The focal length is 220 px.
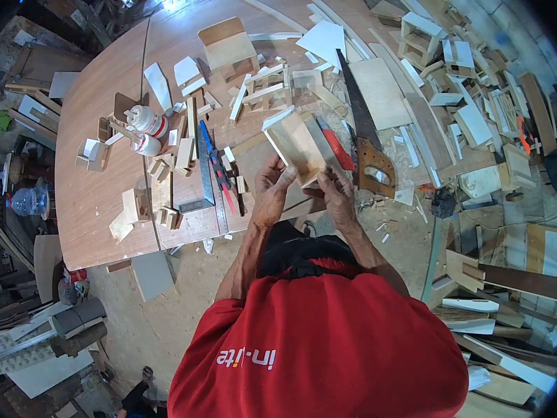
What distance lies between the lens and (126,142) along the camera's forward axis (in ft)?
2.038

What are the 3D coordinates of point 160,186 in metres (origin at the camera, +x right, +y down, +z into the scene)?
(-0.359, -0.070, 0.581)

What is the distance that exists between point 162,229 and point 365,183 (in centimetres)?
59.5

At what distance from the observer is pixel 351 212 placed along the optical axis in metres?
0.383

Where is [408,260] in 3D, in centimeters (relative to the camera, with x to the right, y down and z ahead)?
(90.5, 34.7, 126.3)

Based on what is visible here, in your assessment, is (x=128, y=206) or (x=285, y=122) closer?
(x=285, y=122)

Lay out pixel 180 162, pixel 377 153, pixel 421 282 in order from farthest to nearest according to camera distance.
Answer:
1. pixel 421 282
2. pixel 180 162
3. pixel 377 153

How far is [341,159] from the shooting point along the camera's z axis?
0.511 m

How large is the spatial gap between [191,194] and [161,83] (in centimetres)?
44.7

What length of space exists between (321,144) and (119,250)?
764mm

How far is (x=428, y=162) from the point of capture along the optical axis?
488 millimetres

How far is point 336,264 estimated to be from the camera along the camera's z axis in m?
0.413

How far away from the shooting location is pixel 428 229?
122.8 cm

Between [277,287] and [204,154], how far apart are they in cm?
43.3

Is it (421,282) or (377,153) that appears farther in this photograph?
(421,282)

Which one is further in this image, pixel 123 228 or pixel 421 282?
pixel 421 282

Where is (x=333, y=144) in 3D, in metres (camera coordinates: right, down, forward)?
(0.142, -0.165, 0.520)

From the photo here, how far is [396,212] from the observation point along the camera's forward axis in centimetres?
126.0

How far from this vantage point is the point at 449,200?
3.857ft

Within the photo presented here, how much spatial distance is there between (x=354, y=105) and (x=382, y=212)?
3.079ft

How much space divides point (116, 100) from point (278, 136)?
625mm

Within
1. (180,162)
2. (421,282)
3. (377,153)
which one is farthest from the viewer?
(421,282)

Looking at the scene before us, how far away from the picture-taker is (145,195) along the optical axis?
1.979ft
